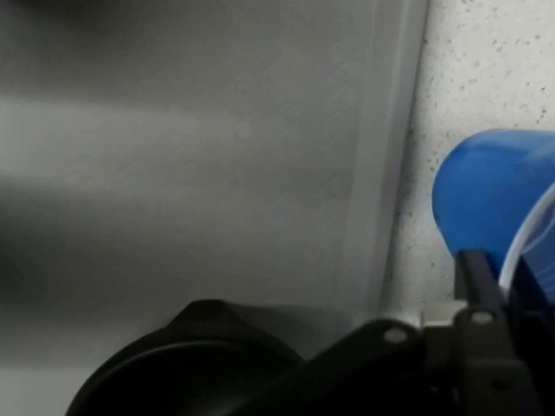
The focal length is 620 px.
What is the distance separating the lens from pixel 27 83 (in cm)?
29.0

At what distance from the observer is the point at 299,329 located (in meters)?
0.338

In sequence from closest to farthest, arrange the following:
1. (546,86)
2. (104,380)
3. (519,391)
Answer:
(519,391), (104,380), (546,86)

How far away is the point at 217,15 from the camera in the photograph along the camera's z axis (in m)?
0.280

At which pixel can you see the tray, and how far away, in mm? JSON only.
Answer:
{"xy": [194, 121], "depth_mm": 296}

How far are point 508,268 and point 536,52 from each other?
0.181m

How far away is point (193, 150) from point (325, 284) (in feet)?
0.318

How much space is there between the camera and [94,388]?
27.1cm

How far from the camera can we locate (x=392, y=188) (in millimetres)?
296

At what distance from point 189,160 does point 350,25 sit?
98mm

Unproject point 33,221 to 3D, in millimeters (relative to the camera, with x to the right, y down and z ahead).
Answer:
(-113, 7, 314)

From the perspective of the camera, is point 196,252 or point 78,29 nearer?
point 78,29

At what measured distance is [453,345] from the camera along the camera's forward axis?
4.53 inches

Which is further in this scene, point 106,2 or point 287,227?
point 287,227

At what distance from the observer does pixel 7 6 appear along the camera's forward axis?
27.9 cm

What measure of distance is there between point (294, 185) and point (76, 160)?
0.100 meters

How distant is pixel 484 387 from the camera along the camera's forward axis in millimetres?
91

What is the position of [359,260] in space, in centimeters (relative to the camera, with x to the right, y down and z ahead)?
(4.3, 2.7, 32.1)
